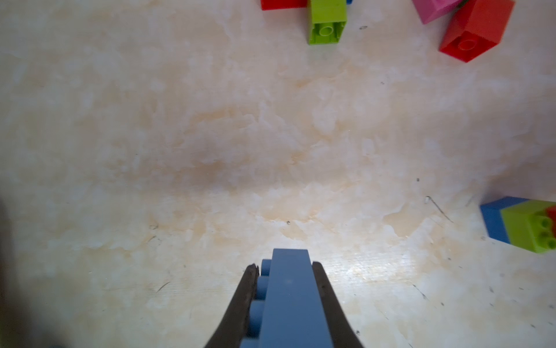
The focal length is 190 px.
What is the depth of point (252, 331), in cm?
6.2
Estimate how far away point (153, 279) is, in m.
0.203
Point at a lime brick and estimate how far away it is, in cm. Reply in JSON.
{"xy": [323, 19], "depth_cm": 17.3}
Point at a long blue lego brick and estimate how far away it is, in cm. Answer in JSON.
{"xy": [491, 209], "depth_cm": 18.6}
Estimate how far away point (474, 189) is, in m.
0.198
